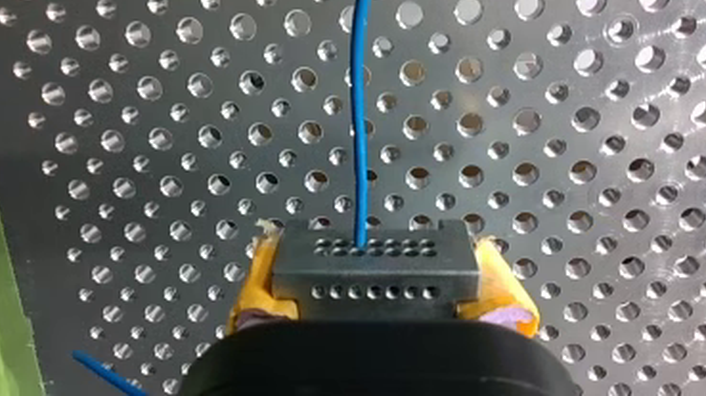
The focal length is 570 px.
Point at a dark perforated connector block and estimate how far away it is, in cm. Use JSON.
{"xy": [404, 278], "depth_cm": 11.3}
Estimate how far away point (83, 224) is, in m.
0.245
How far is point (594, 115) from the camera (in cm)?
20.8
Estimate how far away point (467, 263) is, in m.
0.115
